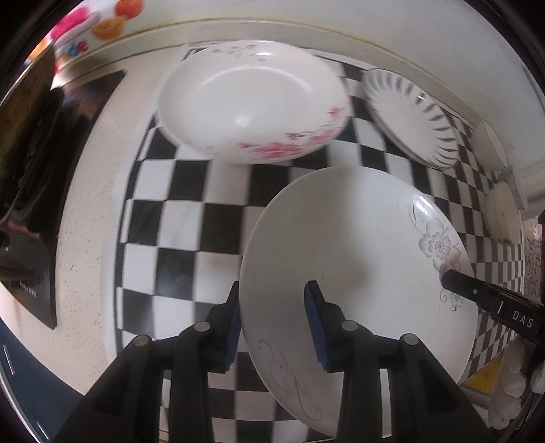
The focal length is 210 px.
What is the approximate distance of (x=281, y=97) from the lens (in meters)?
0.203

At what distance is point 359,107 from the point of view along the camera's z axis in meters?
0.218

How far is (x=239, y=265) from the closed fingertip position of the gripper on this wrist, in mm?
49

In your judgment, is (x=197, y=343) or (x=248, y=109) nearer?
(x=197, y=343)

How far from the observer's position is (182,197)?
0.174 m

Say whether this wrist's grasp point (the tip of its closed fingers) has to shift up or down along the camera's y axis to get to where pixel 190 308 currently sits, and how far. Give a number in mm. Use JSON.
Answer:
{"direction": "down", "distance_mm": 31}

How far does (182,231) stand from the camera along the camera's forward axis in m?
0.169

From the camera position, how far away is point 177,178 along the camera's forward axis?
0.579 feet

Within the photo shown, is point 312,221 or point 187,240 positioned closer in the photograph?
point 312,221

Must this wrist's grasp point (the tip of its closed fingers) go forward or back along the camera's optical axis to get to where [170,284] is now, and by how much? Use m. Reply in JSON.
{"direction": "forward", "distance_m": 0.029}

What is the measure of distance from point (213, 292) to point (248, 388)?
0.099m

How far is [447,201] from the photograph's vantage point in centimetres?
21.1

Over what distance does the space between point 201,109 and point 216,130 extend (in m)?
0.040

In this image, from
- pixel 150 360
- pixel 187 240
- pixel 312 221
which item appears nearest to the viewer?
pixel 150 360

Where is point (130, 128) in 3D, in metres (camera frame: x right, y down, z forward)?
(-0.170, -0.123, 0.182)

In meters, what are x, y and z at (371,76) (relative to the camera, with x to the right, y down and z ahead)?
(0.155, -0.243, 0.227)

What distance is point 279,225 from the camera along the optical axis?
0.118m

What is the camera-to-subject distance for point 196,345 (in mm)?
63

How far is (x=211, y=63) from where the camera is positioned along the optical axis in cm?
20.3

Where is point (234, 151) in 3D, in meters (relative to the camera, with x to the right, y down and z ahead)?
(-0.036, -0.076, 0.184)

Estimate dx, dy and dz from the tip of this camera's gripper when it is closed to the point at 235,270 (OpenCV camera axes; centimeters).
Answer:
(-3.0, -0.2, 3.9)

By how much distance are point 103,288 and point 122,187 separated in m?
0.105

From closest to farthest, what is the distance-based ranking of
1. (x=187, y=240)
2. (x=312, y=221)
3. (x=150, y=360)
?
1. (x=150, y=360)
2. (x=312, y=221)
3. (x=187, y=240)

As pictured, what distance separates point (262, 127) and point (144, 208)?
5.59 inches

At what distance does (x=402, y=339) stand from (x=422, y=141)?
0.282 meters

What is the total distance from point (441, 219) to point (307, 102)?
19.0 cm

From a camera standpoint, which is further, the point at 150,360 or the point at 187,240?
the point at 187,240
